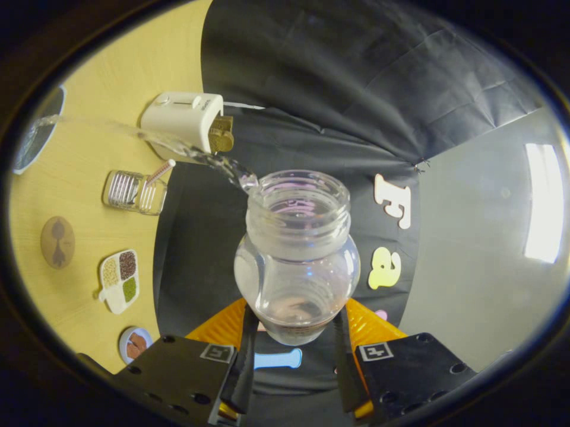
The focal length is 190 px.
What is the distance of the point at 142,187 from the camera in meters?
0.263

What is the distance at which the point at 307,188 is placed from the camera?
8.5 centimetres

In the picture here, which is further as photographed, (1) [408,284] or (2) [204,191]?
(1) [408,284]

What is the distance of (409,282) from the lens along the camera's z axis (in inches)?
35.48

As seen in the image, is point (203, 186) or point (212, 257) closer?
point (212, 257)

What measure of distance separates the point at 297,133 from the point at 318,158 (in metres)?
0.185

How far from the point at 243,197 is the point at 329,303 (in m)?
0.756

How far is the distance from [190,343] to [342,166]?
3.371ft

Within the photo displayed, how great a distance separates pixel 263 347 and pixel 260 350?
21 mm

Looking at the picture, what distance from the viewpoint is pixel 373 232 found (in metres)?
0.885

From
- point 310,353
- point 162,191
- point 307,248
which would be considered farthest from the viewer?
point 310,353

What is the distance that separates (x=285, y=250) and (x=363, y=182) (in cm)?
99.4

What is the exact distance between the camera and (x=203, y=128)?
1.093 ft

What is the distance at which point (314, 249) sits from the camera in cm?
7.1

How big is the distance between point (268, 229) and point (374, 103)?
90.9cm

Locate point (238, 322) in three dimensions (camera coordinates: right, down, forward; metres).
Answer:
(-0.029, 0.074, 0.097)

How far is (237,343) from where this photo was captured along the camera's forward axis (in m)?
0.076

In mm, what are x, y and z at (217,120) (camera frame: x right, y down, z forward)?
(-169, -262, 406)

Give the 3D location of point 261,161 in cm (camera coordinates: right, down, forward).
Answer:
(-11.2, -27.9, 87.9)

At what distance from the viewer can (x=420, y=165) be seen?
46.48 inches

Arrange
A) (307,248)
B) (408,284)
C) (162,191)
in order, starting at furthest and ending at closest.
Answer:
(408,284) > (162,191) > (307,248)

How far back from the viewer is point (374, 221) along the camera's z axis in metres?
0.906

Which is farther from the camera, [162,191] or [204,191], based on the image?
[204,191]
